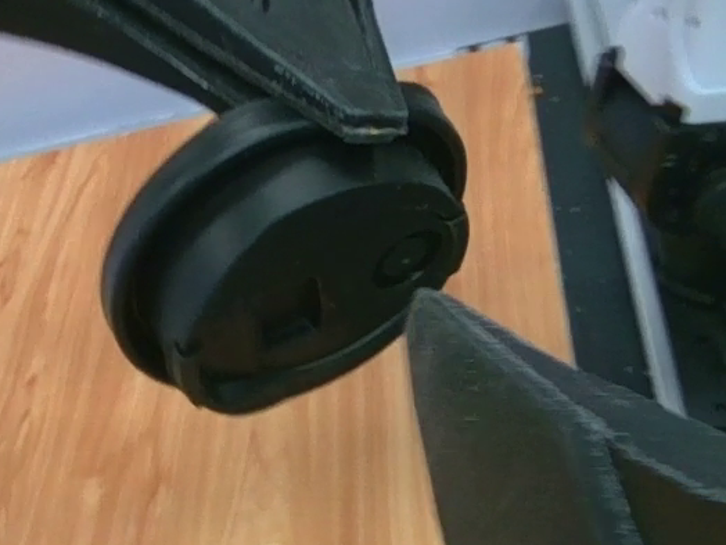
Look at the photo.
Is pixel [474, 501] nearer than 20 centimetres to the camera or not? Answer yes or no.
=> yes
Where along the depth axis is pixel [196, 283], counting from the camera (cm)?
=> 17.4
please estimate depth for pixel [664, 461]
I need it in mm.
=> 90
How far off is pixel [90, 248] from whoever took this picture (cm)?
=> 71.0
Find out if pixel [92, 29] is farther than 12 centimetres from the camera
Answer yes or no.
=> yes
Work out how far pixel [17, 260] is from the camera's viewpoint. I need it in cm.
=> 72.8
